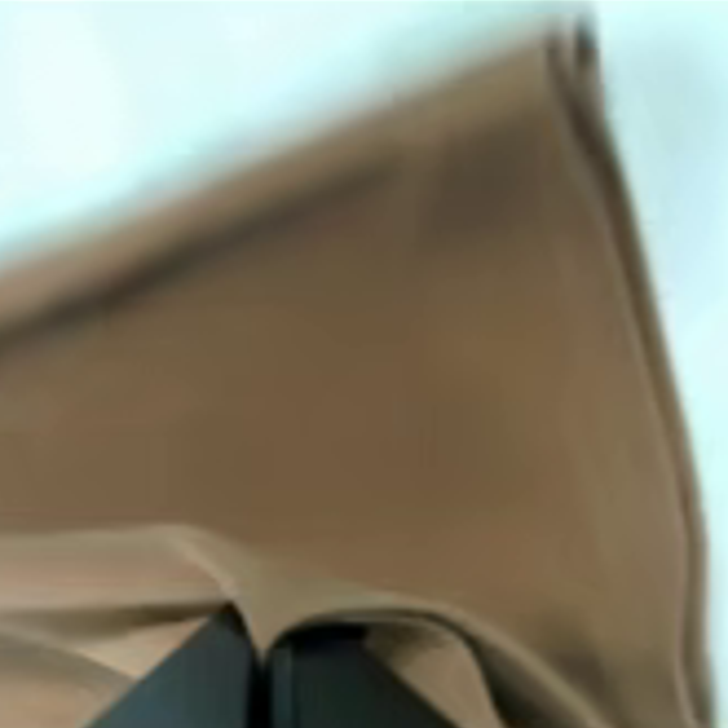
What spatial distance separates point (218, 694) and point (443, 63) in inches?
5.74

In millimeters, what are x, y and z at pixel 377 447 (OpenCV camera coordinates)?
(3, 21, 256)

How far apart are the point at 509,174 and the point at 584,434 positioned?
0.059 meters

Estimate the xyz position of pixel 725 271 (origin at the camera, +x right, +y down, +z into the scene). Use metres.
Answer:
(0.068, -0.017, 0.202)

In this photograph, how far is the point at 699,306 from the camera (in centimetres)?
20.7

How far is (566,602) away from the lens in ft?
0.783

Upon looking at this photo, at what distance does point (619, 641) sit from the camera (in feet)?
0.770

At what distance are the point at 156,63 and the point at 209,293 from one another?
0.202 ft

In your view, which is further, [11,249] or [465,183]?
[11,249]

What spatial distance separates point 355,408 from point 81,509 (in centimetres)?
10.2

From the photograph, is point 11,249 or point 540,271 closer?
point 540,271

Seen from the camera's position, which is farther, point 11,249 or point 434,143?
point 11,249

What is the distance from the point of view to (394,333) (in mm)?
249

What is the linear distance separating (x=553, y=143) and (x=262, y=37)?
7.7 centimetres

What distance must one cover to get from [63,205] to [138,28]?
0.060 m

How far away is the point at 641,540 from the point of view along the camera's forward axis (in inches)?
8.92

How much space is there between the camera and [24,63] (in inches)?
11.60

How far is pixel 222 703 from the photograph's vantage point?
5.38 inches

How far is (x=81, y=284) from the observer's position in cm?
29.9

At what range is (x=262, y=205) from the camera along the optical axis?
0.851ft

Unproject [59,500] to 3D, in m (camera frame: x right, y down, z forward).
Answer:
(-0.095, 0.043, 0.307)
